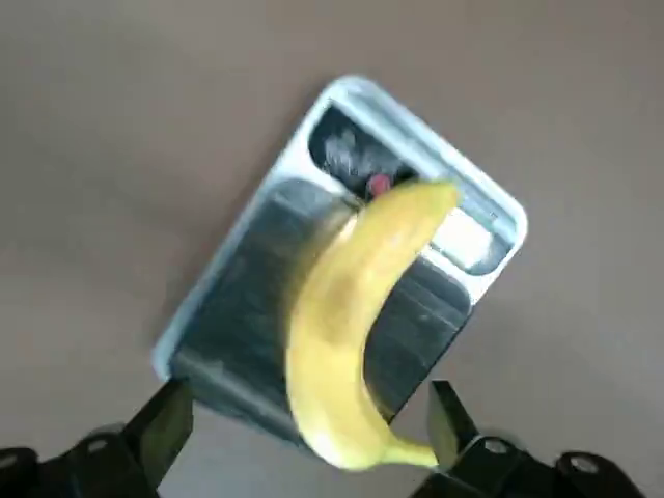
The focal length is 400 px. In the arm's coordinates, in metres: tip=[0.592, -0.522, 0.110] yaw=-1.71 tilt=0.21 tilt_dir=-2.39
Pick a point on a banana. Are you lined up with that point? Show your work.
Banana: at (347, 285)
Going straight down, the gripper lands at: (302, 330)
Offset right in the picture ≈ 0.022 m
Offset up in the picture ≈ 0.023 m
Picture right, in the arm's axes = (cos(yaw), sin(yaw)) = (cos(-1.71), sin(-1.71)) = (-0.139, -0.990)
Picture up, in the arm's axes = (-sin(yaw), cos(yaw)) = (0.990, -0.139)
Move = offset right × picture right + offset up × picture up = 0.022 × (-0.139, -0.990) + 0.023 × (0.990, -0.139) = (0.020, -0.025) m
New position = tip + move = (0.592, -0.522) + (0.020, -0.025) = (0.612, -0.547) m
Length of the move = √(0.020² + (-0.025)²) = 0.032 m
Lined up (within 0.02 m)? 0.032 ≥ 0.02, so no
